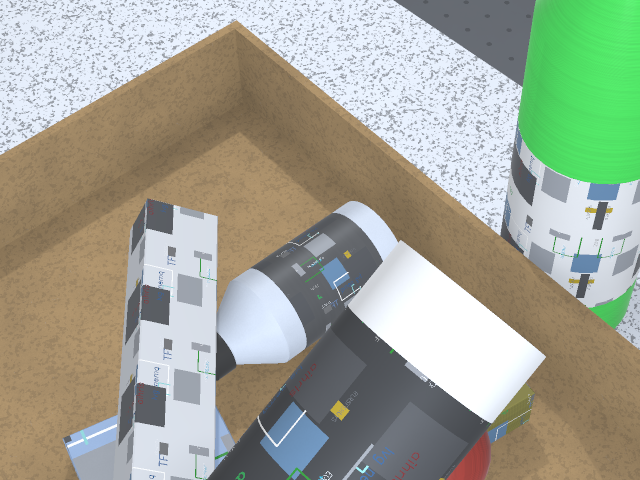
Question: Depth of pixel x=121, y=262 from the viewer (cm)?
Answer: 81.0 centimeters.

Question: Camera distance of the bottle at x=299, y=289 (cm)?
Answer: 72.3 centimeters.

Question: Let me know the depth of pixel x=120, y=433. Use cm.
Answer: 64.9 centimeters.

Question: Who's farther from the camera here, pixel x=191, y=152 or pixel x=146, y=350?
Answer: Pixel x=191, y=152.

